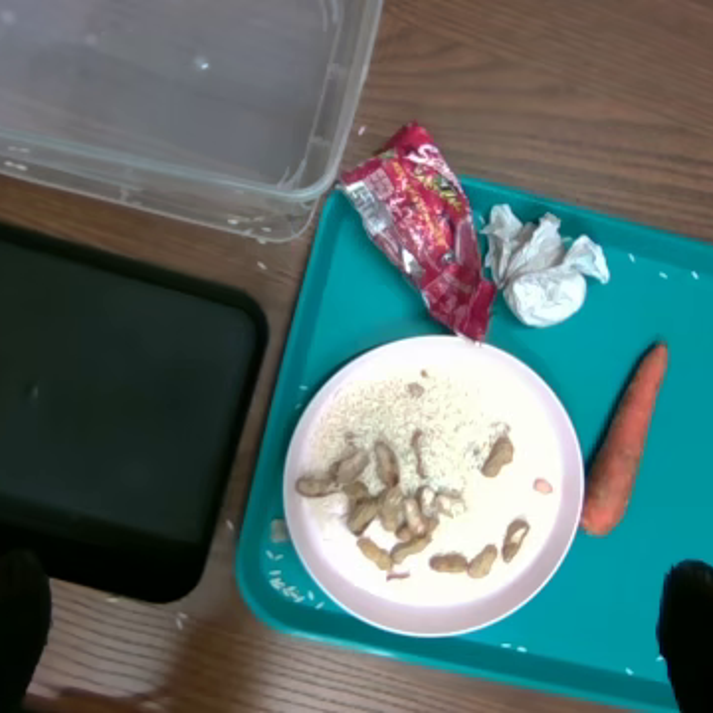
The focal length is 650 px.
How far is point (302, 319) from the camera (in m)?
0.397
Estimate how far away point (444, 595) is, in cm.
40.8
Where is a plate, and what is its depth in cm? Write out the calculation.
Pixel: (476, 603)
Opposite edges: (284, 487), (583, 487)
Span in the image = 583 - 284 = 299 px
True span ≈ 18.6 cm
Depth = focal length × true span / span in the image = 650 × 18.6 / 299 = 40.4 cm
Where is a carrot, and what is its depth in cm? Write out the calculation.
Pixel: (612, 478)
Opposite edges: (595, 532), (650, 348)
Span in the image = √((650 - 595)² + (532 - 348)²) = 192 px
True span ≈ 12.3 cm
Depth = focal length × true span / span in the image = 650 × 12.3 / 192 = 41.6 cm
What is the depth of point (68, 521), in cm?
39.9
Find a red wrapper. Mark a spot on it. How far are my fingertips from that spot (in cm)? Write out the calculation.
Where the fingertips would meet: at (350, 586), depth ≈ 9.5 cm
Red wrapper: at (405, 195), depth ≈ 38.4 cm
Forward = object depth - fingertip depth = 38.4 - 9.5 = 28.9 cm
Right of the fingertips ≈ 3.0 cm
Down from the fingertips ≈ -13.1 cm
Straight-line distance = √(forward² + right² + down²) = √(28.9² + 3.0² + (-13.1)²) = 31.9 cm
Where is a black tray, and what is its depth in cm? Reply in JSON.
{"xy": [0, 369], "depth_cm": 39.4}
